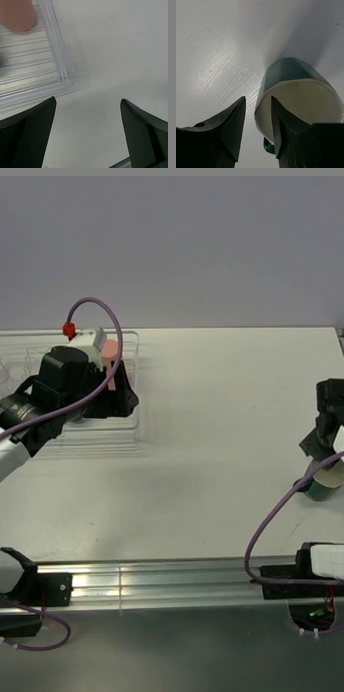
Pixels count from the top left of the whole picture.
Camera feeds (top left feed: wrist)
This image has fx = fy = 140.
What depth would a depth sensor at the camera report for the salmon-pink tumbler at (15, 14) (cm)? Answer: Around 28.4 centimetres.
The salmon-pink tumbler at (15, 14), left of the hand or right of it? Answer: Confirmed: left.
